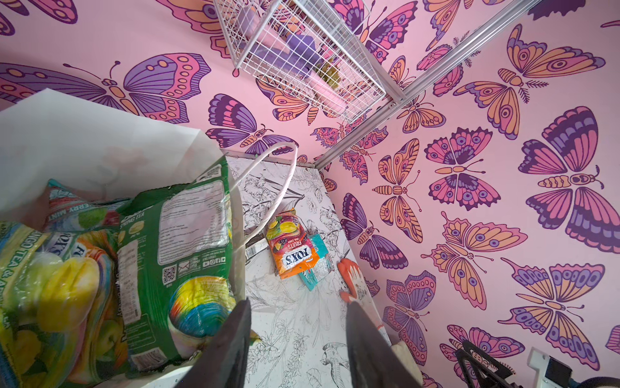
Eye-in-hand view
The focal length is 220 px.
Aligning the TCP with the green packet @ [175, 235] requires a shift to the left.
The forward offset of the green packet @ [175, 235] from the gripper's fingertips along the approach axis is 92 mm.
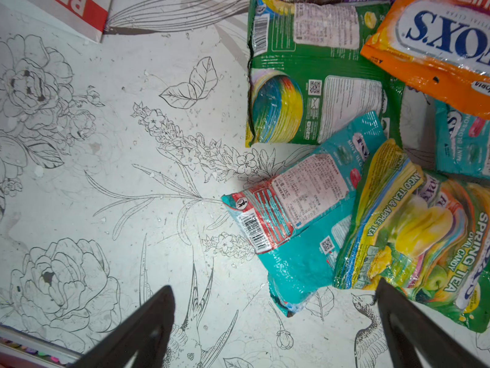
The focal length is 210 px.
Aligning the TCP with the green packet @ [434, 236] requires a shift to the right.
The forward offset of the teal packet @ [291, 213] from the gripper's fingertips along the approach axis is 86 mm.
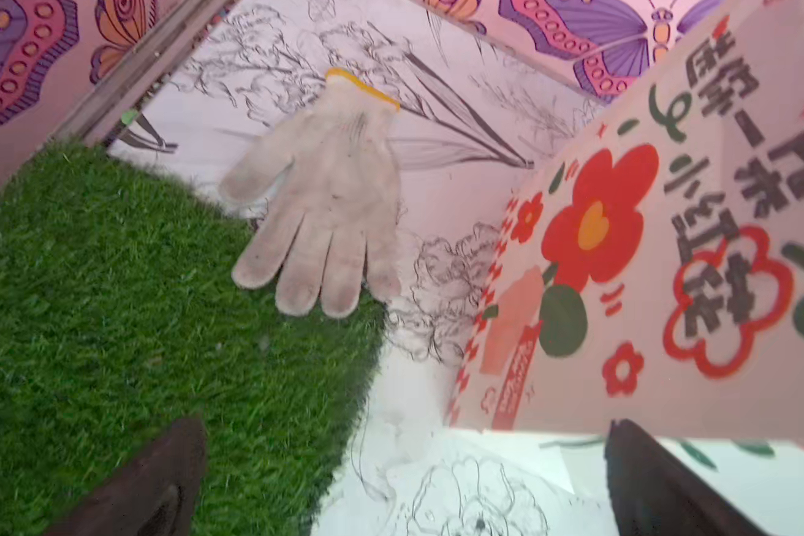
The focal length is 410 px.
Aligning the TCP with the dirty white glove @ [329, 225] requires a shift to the left.
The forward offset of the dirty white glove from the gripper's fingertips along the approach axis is 234 mm.
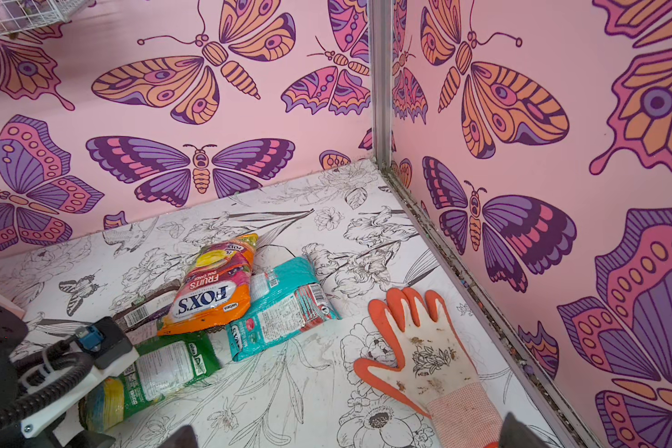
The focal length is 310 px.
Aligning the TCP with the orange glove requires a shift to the right.
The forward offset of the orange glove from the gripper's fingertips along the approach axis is 200 mm.
